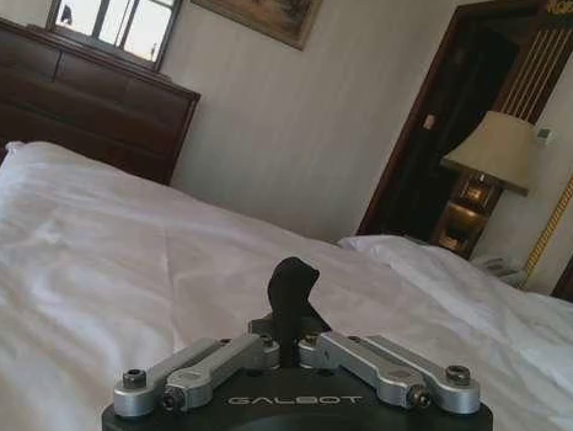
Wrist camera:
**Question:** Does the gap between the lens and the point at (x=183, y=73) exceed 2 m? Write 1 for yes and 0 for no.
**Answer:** 1

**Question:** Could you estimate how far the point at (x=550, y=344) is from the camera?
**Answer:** 1.10 m

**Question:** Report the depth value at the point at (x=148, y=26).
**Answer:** 2.93 m

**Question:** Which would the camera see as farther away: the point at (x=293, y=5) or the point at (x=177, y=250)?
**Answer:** The point at (x=293, y=5)

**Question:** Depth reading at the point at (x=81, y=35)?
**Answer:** 2.82 m

